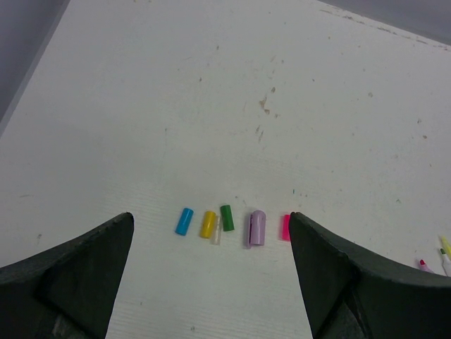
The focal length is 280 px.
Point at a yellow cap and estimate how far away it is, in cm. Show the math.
Location: (210, 215)
Opposite edges: (205, 237), (212, 211)
Span in pixels = √((212 - 205)² + (237 - 211)²) = 27 px
Actual span ≈ 3.1 cm
Distance from the camera = focal length · actual span / span in pixels = 280 · 3.1 / 27 = 32.1 cm
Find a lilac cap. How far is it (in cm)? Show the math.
Location: (257, 220)
Opposite edges: (256, 244), (258, 209)
Span in pixels = √((258 - 256)² + (244 - 209)²) = 35 px
Actual span ≈ 3.9 cm
Distance from the camera = focal length · actual span / span in pixels = 280 · 3.9 / 35 = 31.2 cm
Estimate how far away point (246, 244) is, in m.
0.329
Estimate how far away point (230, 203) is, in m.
0.340
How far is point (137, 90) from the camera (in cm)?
35.9
